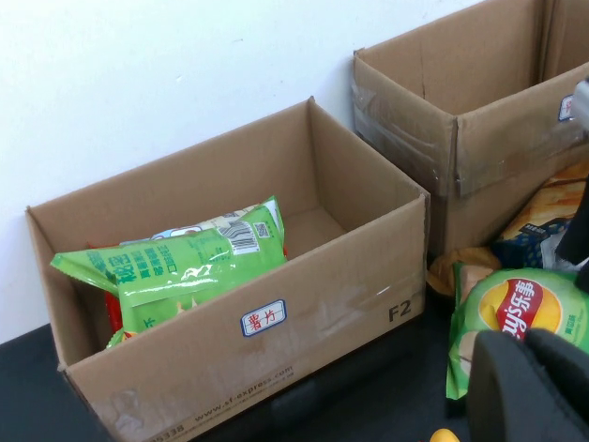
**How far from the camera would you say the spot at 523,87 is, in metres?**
The camera is 0.735 metres from the spot at 523,87.

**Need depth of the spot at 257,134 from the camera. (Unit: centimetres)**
59.5 centimetres or so.

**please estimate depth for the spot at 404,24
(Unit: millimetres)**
It's 626 millimetres away.

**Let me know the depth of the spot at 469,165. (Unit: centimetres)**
Around 51.9 centimetres.

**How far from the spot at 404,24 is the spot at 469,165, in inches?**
Looks like 7.9 inches.

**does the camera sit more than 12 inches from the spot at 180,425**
Yes

